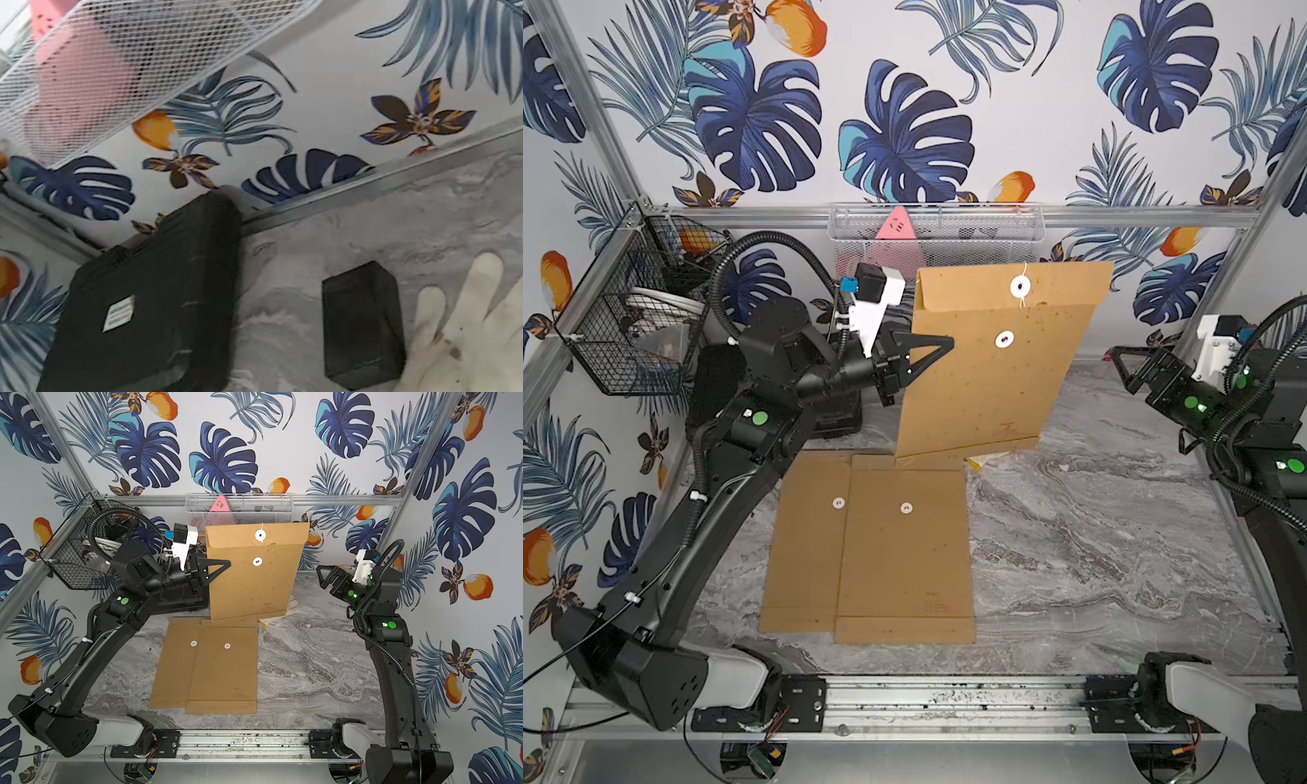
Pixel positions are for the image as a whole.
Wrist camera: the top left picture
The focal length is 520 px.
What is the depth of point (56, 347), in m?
0.845
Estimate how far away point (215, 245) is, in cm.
74.4
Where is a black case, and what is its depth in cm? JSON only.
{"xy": [148, 320], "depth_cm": 71.2}
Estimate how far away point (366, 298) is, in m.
0.532
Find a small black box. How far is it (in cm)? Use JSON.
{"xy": [361, 324], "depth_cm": 51.9}
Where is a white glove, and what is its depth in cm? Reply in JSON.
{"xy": [477, 351], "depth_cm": 46.8}
